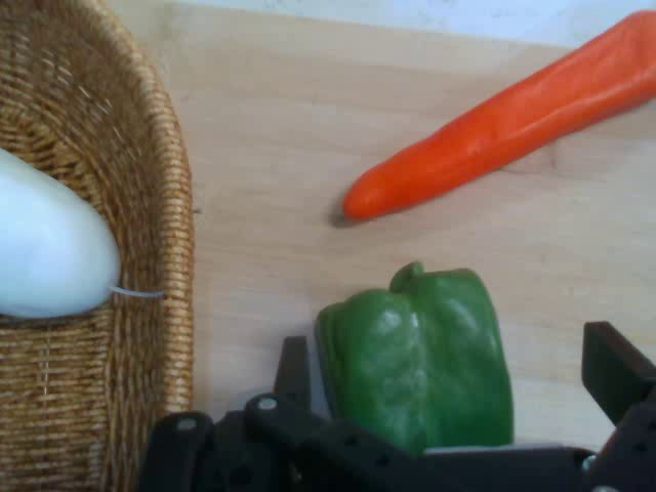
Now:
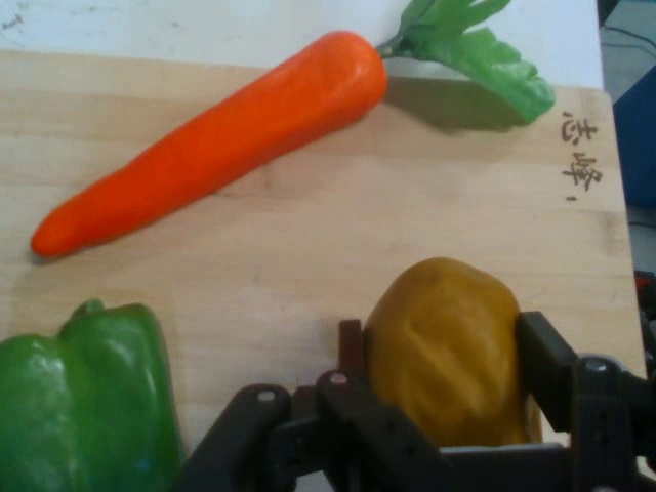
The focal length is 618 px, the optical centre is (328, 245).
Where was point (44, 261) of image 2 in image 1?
[344, 224]
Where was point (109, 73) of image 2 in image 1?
[396, 46]
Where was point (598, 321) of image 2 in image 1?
out of view
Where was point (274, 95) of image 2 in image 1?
[586, 72]
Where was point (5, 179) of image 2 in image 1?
[305, 144]
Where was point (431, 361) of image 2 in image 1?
out of view
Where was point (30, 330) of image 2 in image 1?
[332, 287]
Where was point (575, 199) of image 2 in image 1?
out of view
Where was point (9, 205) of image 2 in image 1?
[310, 168]
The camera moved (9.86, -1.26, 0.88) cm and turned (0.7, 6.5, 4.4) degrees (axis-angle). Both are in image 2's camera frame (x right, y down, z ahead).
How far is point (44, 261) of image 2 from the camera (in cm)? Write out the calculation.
Same point in image 1: (344, 224)
Lens distortion: small
Without the rotation = (344, 224) rotated by (-0.7, -6.5, -4.4) degrees = (272, 233)
Shift in x = 272 - 44 = 228 px
Pixels from centre = 272 - 328 = -56 px
Depth = (focal length * move right - pixels from centre * move ahead) / shift = (618 * 9.86 - (-56) * 0.88) / 228 = (6093.48 - (-49.28)) / 228 = 6142.76 / 228 = 26.9 cm
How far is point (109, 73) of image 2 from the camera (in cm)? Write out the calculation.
Same point in image 1: (396, 46)
Lens distortion: small
Without the rotation = (396, 46) rotated by (-0.7, -6.5, -4.4) degrees = (311, 53)
Shift in x = 311 - 109 = 202 px
Pixels from centre = 311 - 328 = -17 px
Depth = (focal length * move right - pixels from centre * move ahead) / shift = (618 * 9.86 - (-17) * 0.88) / 202 = (6093.48 - (-14.96)) / 202 = 6108.44 / 202 = 30.2 cm
